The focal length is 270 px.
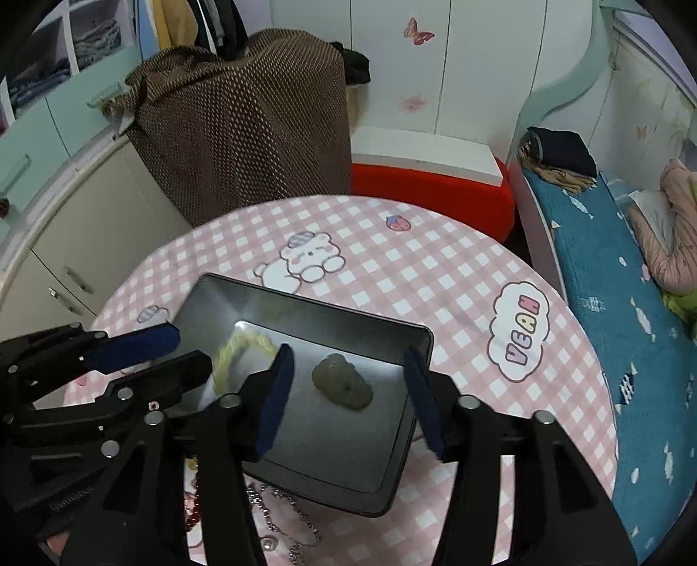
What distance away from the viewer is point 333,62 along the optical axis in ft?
1.950

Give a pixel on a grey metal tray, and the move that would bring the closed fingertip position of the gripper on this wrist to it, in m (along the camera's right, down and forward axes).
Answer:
(323, 470), offset (-0.017, 0.083, 0.011)

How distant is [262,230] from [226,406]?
0.226 meters

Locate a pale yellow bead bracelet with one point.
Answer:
[238, 348]

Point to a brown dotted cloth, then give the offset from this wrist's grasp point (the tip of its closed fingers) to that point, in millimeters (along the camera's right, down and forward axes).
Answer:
(244,122), offset (-214, -366, 322)

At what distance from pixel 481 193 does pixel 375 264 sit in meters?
0.861

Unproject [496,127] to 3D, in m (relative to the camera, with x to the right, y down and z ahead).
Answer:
(0.669, -0.704, 0.929)

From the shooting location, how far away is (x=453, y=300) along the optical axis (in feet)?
0.690

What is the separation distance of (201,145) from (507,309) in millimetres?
696

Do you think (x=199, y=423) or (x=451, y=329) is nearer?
(x=199, y=423)

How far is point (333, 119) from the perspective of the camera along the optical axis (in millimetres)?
713

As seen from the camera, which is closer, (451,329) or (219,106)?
(451,329)

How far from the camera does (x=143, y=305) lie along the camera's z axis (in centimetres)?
22.1

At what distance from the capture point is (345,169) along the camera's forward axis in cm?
89.7

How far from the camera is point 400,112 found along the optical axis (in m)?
1.018

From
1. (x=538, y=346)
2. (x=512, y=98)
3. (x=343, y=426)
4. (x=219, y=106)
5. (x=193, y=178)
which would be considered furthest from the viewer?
(x=512, y=98)

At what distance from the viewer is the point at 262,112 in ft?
1.460

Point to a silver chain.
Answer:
(283,518)

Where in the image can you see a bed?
(610,270)

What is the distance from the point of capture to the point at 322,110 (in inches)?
25.41

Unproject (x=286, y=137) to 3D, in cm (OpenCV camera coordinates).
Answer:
(-14.0, -33.1, 53.6)

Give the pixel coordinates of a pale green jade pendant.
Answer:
[344, 388]

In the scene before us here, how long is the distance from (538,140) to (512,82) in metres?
0.300
